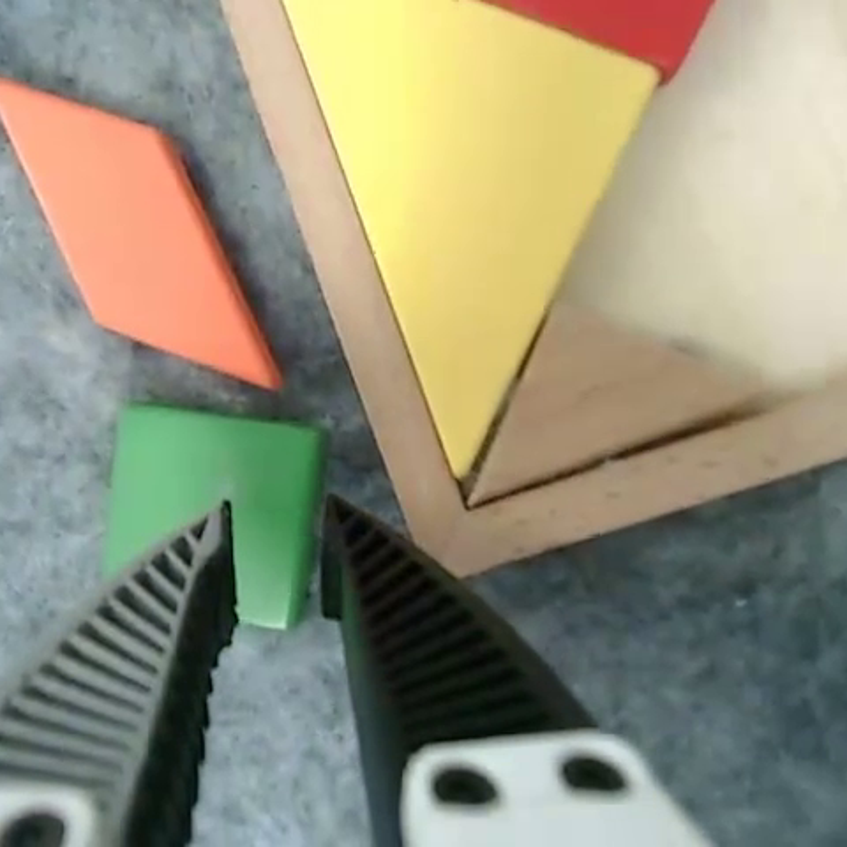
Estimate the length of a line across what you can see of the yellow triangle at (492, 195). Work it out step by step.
True span ≈ 4.0 cm
Edge pixels: (370, 239), (621, 149)
Span in the image = √((621 − 370)² + (239 − 149)²) = 267 px
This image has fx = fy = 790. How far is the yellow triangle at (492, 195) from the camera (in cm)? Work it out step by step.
Depth = focal length × true span ÷ span in the image = 790 × 4.0 ÷ 267 = 11.8 cm
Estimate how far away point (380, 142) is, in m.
0.129
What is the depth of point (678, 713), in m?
0.135
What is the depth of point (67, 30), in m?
0.147
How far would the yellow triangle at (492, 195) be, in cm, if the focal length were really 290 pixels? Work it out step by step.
Depth = focal length × true span ÷ span in the image = 290 × 4.0 ÷ 267 = 4.3 cm
